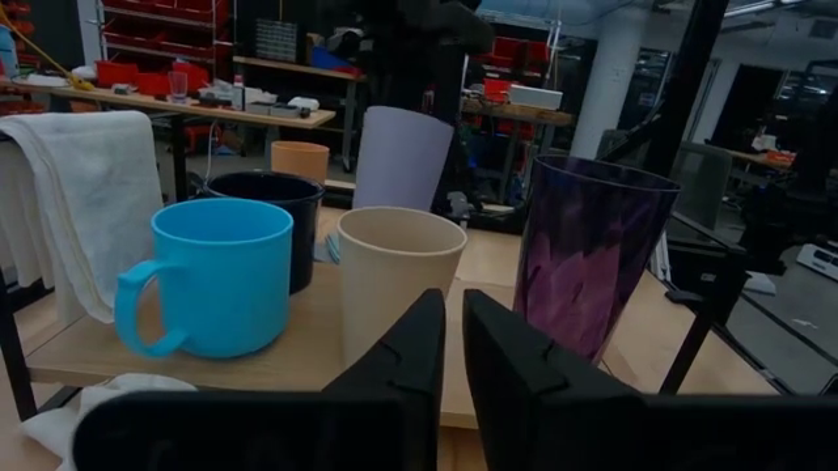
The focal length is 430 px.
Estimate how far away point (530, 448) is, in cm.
6.2
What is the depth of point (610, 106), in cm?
521.7
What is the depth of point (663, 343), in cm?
48.9
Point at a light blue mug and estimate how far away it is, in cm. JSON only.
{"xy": [219, 266], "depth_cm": 25.3}
